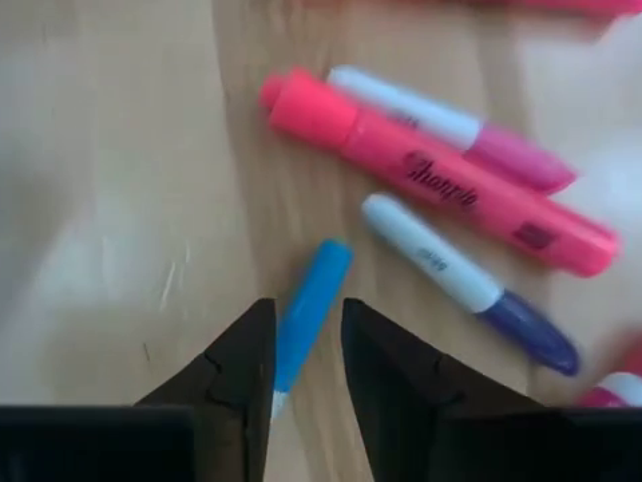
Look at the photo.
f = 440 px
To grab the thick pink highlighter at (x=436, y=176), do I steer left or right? Right for the thick pink highlighter at (x=436, y=176).
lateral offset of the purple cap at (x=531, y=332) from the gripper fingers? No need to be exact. Approximately 3 inches right.
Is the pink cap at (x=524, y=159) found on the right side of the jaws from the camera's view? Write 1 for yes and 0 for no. 1
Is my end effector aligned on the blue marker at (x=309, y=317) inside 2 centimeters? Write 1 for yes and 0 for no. 1
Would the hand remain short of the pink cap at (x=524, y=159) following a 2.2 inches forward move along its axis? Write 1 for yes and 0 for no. 0
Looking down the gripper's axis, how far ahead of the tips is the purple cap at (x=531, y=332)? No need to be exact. Approximately 1 inch.
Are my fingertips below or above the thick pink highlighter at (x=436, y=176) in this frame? The fingertips appear below the thick pink highlighter at (x=436, y=176) in the frame.
